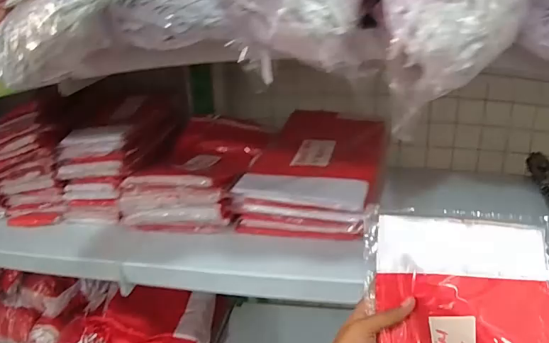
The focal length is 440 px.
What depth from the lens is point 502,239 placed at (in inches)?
14.82

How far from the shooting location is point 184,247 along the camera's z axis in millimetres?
617

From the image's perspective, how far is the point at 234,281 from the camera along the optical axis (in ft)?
1.79

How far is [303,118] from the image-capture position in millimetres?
827

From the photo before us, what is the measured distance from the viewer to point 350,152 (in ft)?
2.18

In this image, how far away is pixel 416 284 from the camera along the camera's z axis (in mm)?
382

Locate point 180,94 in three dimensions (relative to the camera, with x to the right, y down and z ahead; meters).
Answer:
(-0.194, -0.152, 0.852)

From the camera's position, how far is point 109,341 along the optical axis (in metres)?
0.77

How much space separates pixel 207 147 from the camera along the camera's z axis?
76.9 centimetres

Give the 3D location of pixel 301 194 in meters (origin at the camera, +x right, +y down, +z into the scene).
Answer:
(0.036, 0.030, 0.571)

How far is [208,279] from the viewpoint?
559 mm

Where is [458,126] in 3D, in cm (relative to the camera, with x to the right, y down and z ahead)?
(33.5, -8.9, 75.6)
